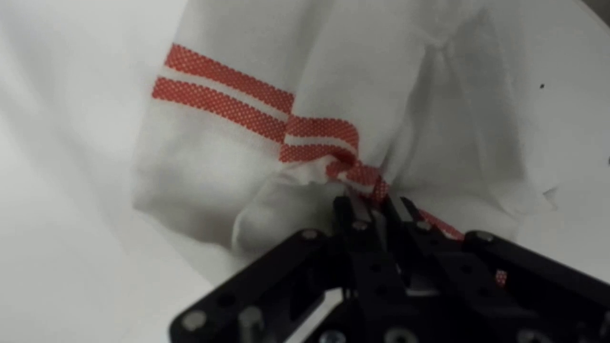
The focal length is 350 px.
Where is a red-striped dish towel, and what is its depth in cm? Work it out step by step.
Location: (320, 95)
Edges: (143, 125), (523, 125)
Size in pixels = 523 - 143 = 380 px
Actual size ≈ 16.9 cm
Depth = focal length * actual size / size in pixels = 350 * 16.9 / 380 = 15.6 cm
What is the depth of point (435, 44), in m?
0.145
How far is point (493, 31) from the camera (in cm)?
14.4
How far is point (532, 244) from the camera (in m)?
0.205
